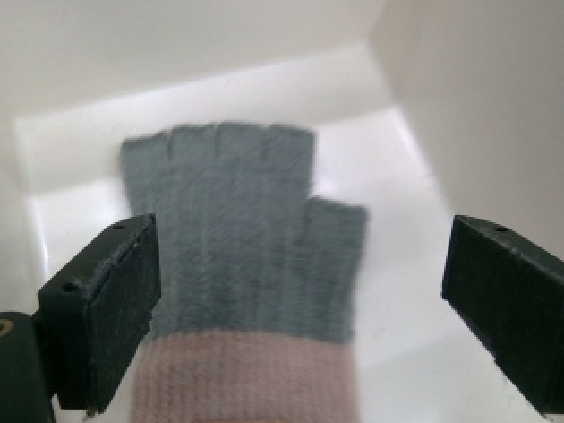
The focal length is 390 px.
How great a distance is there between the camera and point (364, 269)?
19.9 cm

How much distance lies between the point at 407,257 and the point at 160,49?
0.17m

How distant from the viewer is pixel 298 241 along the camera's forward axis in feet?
0.65

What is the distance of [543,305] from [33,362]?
0.09 meters

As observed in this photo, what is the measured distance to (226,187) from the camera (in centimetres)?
20.4

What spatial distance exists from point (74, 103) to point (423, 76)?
19.2cm

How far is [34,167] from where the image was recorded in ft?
0.65

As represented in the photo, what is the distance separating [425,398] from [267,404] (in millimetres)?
74

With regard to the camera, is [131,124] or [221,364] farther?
[131,124]

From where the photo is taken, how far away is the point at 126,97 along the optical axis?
21.4cm

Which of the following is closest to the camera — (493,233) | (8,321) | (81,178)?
(8,321)

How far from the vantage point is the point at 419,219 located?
0.21 meters

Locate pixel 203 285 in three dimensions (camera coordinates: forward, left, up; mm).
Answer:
(188, 38, -36)

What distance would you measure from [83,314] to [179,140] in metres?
0.16

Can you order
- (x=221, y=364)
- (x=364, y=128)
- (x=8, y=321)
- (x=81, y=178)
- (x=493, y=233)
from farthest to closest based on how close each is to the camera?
(x=364, y=128) → (x=81, y=178) → (x=221, y=364) → (x=493, y=233) → (x=8, y=321)

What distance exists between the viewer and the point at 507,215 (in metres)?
0.20

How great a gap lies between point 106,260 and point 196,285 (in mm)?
119

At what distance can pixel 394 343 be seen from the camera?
19.0 cm

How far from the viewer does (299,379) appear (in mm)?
179

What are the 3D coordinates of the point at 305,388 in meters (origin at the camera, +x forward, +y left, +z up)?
(0.178, -0.011, -0.081)

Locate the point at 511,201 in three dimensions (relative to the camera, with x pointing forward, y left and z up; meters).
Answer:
(0.193, -0.112, 0.005)

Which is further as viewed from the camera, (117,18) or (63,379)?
(117,18)

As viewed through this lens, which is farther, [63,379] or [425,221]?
[425,221]
